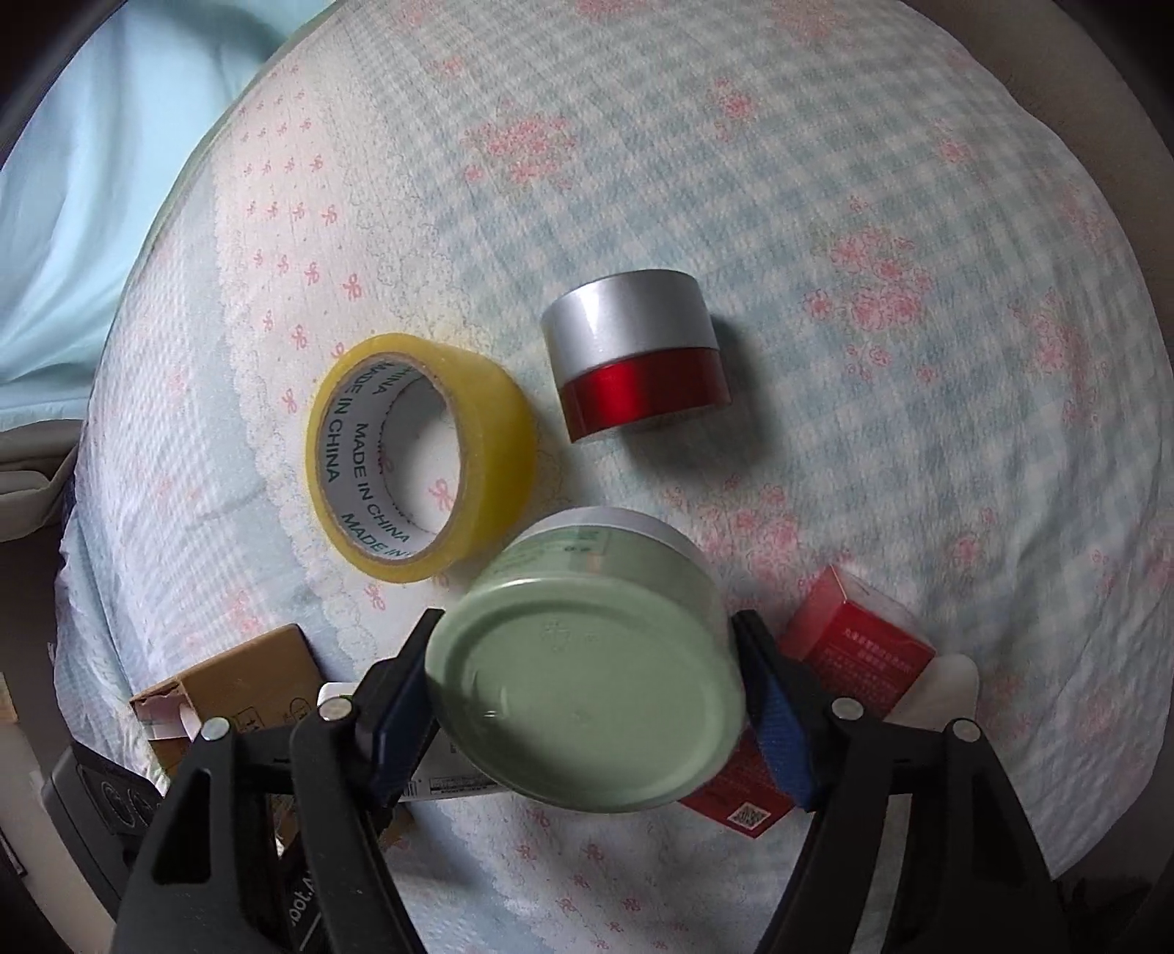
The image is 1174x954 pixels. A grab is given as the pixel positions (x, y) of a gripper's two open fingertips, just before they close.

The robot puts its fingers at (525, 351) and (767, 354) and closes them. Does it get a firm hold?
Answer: Yes

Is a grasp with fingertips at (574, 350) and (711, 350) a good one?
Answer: No

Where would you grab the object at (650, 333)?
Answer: [[543, 393], [748, 333]]

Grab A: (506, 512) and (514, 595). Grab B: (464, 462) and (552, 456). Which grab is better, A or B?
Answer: B

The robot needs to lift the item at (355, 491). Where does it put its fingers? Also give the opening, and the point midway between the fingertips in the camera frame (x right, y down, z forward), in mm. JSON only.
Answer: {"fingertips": [[427, 514], [438, 590]], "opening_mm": 34, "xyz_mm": [-68, 22, 188]}

